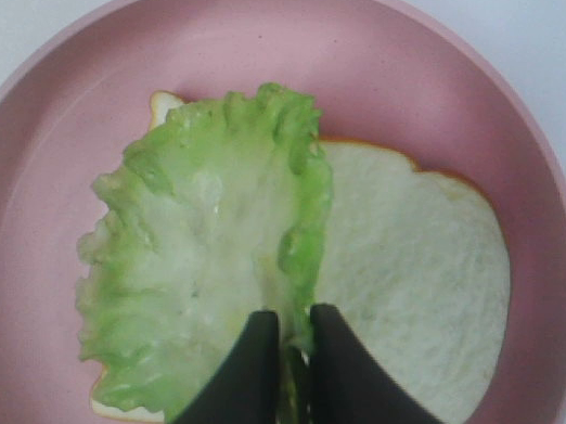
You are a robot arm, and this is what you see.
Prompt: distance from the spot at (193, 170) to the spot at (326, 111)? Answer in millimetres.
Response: 70

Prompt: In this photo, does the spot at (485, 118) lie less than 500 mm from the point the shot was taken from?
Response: Yep

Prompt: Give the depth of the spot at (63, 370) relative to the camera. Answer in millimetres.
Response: 190

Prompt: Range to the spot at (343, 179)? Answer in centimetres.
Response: 17.1

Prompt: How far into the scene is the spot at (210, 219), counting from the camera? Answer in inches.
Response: 5.5

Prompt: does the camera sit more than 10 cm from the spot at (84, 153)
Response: Yep

